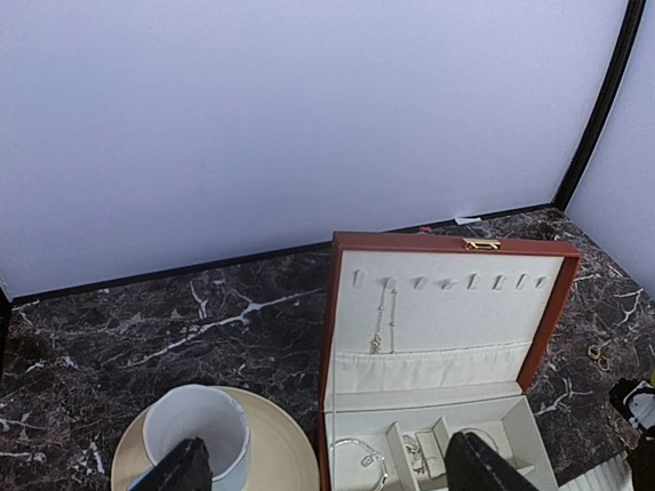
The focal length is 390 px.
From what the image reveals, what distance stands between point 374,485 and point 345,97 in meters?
0.47

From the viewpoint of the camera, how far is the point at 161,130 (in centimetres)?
42.8

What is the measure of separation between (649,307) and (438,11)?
678 millimetres

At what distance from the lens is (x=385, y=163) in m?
0.60

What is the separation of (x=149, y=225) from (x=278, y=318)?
8.57 inches

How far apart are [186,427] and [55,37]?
411 mm

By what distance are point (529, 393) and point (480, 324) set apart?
0.19 metres

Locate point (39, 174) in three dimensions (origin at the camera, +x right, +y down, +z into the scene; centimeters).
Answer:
(-35.3, -8.9, 38.7)

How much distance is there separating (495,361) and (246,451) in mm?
263

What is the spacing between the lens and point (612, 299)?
0.60m

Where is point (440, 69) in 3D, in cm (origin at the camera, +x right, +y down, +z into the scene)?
(16.7, -26.0, 52.4)

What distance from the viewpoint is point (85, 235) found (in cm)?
46.5

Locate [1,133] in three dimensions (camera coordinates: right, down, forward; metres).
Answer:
(-0.377, -0.133, 0.333)

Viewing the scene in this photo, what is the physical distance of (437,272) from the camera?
316mm

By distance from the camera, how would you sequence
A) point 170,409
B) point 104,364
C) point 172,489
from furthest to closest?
1. point 104,364
2. point 170,409
3. point 172,489

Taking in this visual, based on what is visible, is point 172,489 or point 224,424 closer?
point 172,489

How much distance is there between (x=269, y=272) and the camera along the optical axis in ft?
1.85

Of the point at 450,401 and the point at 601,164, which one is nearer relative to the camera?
the point at 450,401

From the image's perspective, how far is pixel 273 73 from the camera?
44.0cm

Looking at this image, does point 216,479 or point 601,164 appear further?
point 601,164

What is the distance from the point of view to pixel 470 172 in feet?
2.28

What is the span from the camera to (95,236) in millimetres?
473

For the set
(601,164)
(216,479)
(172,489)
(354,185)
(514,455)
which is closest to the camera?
(172,489)
